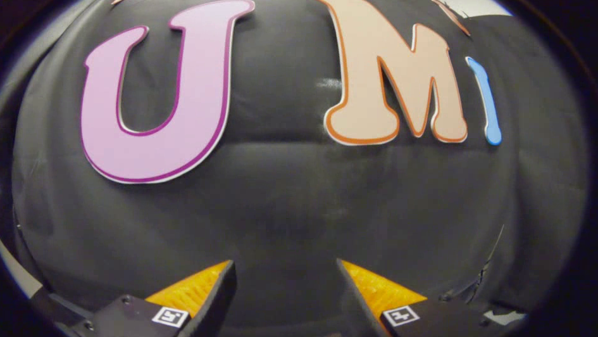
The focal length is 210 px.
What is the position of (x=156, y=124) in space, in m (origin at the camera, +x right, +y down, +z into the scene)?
(-0.176, -0.067, 0.209)

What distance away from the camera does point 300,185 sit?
25.1 cm

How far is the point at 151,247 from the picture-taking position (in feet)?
0.73

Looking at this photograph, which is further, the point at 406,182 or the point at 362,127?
the point at 406,182

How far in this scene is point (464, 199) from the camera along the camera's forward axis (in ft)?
1.06

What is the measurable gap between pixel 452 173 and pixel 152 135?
18.78 inches

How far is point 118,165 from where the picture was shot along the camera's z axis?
0.20 metres

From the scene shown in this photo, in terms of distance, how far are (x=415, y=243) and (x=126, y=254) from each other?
1.609 ft

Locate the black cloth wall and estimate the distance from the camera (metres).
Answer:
(286, 211), 0.252 metres

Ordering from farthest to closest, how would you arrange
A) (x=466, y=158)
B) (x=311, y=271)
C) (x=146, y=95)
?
(x=466, y=158) → (x=311, y=271) → (x=146, y=95)

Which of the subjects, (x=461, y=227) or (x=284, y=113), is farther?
(x=461, y=227)

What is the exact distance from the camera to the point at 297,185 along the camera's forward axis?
9.85 inches

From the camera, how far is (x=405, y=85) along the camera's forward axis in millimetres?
247

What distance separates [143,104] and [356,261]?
40.2 cm

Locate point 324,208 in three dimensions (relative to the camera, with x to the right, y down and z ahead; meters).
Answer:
(0.033, 0.058, 0.261)

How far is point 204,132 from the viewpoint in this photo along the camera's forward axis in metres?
0.22

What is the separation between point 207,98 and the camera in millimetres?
213

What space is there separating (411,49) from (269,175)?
32.1 cm
